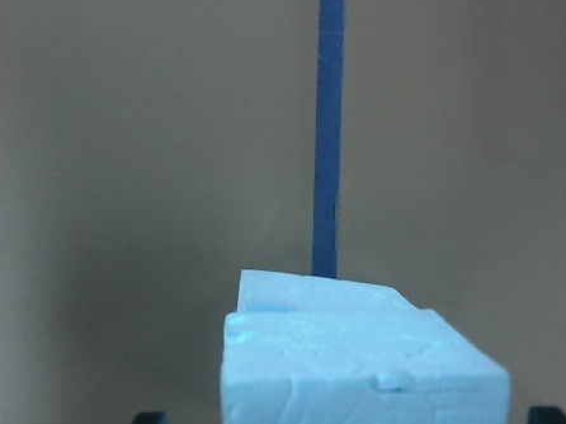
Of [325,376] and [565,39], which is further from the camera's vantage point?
[565,39]

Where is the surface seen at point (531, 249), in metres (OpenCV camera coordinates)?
(0.102, 0.015, 0.238)

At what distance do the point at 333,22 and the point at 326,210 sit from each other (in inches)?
2.86

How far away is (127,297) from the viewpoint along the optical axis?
232 mm

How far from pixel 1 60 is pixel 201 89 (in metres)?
0.07

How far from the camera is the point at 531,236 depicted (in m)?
0.24

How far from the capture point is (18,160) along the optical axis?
225mm

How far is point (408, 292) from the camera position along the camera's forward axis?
23.7 cm

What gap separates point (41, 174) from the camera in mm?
226

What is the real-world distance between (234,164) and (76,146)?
0.06m

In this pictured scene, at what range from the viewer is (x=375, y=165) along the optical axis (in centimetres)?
23.2

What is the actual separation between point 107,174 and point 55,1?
2.61 inches

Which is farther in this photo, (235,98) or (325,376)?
(235,98)

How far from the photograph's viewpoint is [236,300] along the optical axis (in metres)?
0.23

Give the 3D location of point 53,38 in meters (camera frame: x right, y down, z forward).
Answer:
(-0.085, -0.065, 0.222)

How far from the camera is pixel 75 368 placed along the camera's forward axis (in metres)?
0.23

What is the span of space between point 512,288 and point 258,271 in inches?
4.11

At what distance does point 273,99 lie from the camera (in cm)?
22.8

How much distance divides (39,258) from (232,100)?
9.6 cm

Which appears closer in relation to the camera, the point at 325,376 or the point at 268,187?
the point at 325,376

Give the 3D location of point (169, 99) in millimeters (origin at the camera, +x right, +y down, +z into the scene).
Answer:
(-43, -43, 226)
